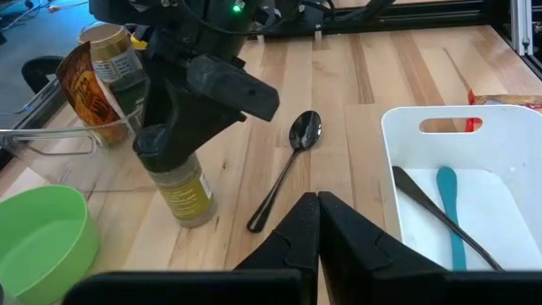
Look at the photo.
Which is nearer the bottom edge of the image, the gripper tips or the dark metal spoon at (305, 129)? The gripper tips
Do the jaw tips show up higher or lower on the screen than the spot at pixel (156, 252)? Higher
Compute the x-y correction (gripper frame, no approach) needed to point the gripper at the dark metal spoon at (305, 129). Right 6 millimeters, down 53 millimeters
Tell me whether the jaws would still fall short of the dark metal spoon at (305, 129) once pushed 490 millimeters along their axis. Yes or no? No
